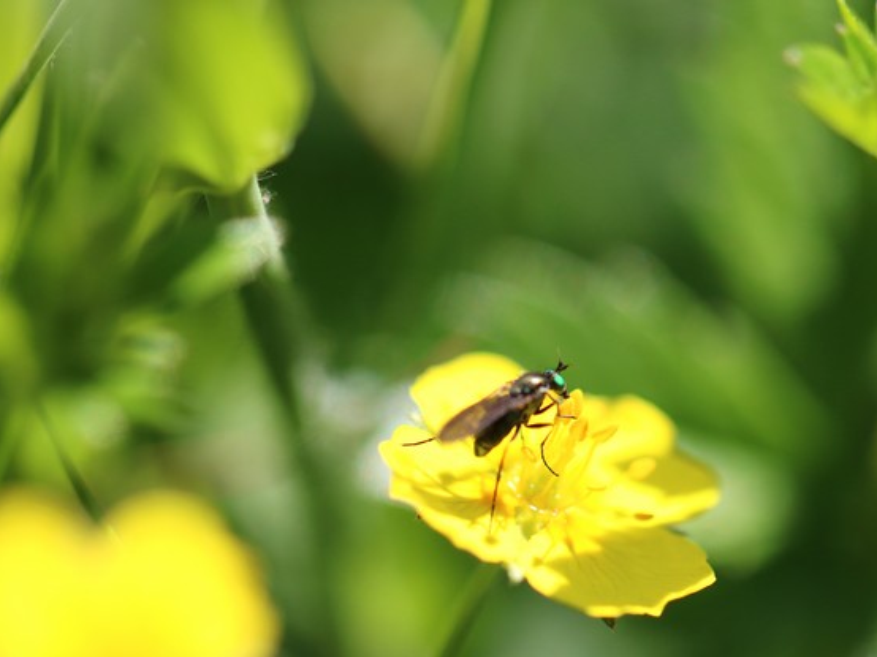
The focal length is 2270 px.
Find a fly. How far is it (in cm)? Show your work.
Pixel: (507, 417)
Edges: (406, 444), (567, 368)
Span in the image = √((567 − 406)² + (444 − 368)²) = 178 px
True span ≈ 1.0 cm
Distance = focal length × true span / span in the image = 2270 × 1.0 / 178 = 12.8 cm
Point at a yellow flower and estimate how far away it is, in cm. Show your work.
Pixel: (564, 510)
Edges: (399, 428), (713, 573)
Span in the image = √((713 − 399)² + (573 − 428)²) = 346 px
True span ≈ 2.0 cm
Distance = focal length × true span / span in the image = 2270 × 2.0 / 346 = 13.1 cm
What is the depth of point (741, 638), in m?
0.155
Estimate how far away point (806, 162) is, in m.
0.164
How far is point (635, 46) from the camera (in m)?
0.187
